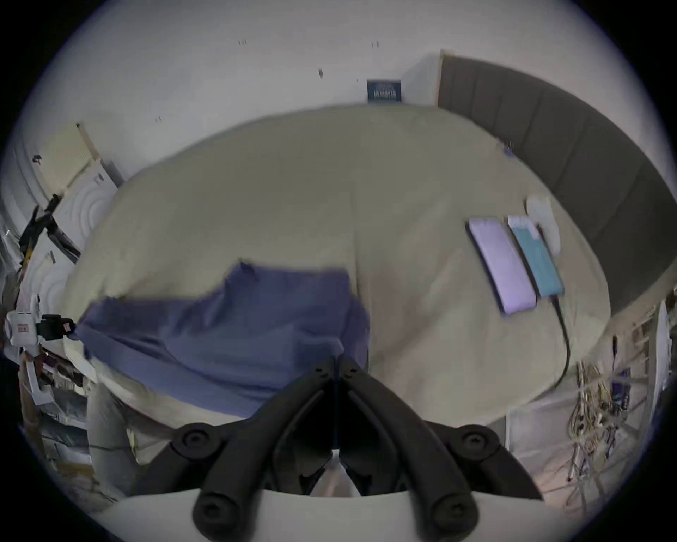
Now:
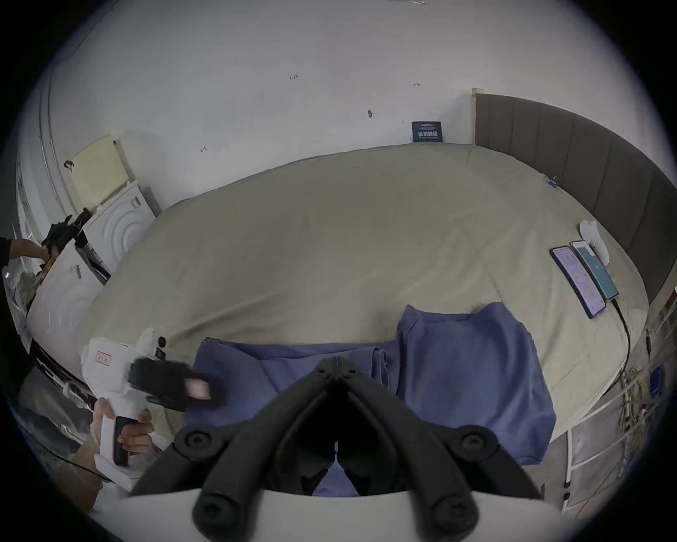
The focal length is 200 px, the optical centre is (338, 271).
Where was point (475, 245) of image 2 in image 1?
[355, 228]
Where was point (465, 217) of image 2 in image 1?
[364, 192]
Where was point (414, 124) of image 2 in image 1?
[369, 83]
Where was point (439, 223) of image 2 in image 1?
[325, 200]
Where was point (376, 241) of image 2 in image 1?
[251, 223]
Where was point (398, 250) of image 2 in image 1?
[266, 234]
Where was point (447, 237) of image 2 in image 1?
[325, 218]
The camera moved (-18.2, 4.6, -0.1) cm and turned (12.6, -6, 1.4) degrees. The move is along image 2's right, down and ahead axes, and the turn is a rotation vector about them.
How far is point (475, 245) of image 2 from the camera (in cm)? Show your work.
Match in image 1: (355, 228)
Lens distortion: too large to triangulate
Depth by eye ≈ 29.4 cm
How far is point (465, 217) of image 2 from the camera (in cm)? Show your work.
Match in image 1: (364, 192)
Lens distortion: too large to triangulate
Depth by eye ≈ 34.6 cm
